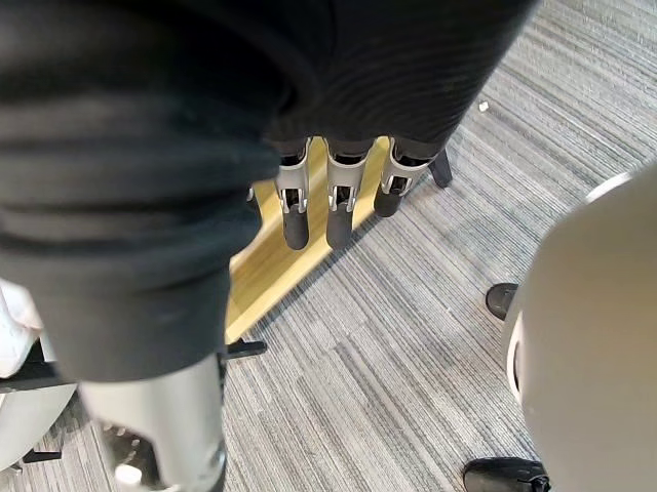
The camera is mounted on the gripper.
**Question:** what is distance of the spot at 349,303 to the camera
Roughly is fine. Spell it out.
**Answer:** twenty-five inches

**Question:** what is distance of the spot at 440,386 to the camera
Roughly is fine. Spell it out.
**Answer:** twenty-one inches

**Question:** what is distance of the spot at 606,443 to the camera
Roughly is fine. Spell it out.
**Answer:** five inches

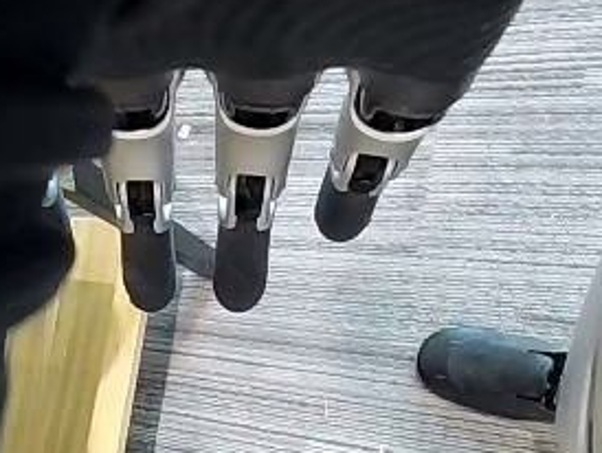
**Question:** what is distance of the spot at 121,414 to the camera
Roughly is fine. Spell it out.
**Answer:** twenty-one inches

**Question:** what is distance of the spot at 554,284 to the camera
Roughly is fine. Spell it out.
**Answer:** twenty-two inches

**Question:** what is distance of the spot at 31,291 to the camera
Roughly is fine. Spell it out.
**Answer:** two inches

